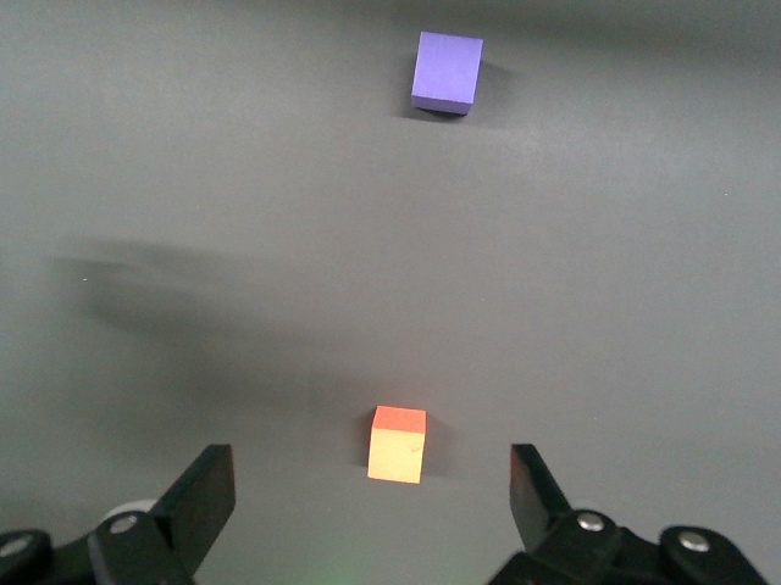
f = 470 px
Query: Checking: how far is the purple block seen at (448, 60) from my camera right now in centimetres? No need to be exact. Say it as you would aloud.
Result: Forty-five centimetres
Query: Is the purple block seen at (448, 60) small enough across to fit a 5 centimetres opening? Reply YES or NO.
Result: NO
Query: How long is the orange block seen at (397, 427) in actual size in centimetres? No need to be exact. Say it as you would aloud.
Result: Eight centimetres
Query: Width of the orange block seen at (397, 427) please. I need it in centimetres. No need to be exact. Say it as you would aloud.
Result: Six centimetres
